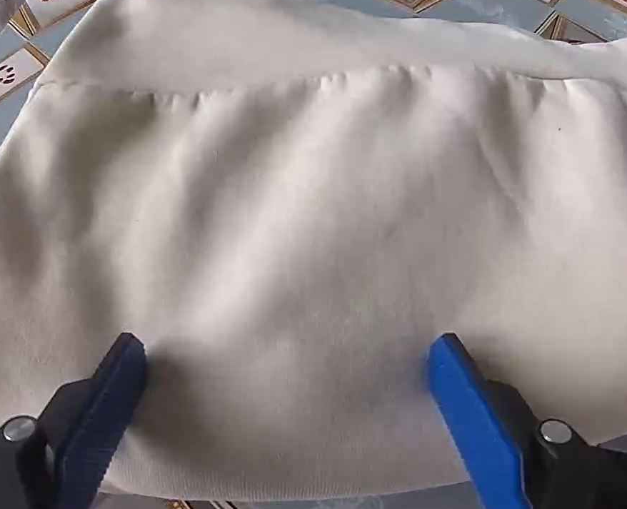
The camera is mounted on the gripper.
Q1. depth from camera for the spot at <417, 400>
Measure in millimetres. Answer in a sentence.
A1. The camera is separated from the spot at <417, 400> by 111 millimetres.

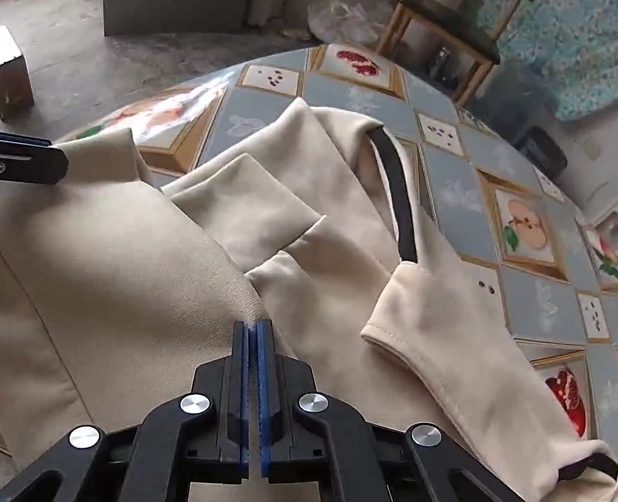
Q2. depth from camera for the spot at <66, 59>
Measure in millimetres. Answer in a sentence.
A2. The camera is separated from the spot at <66, 59> by 933 millimetres.

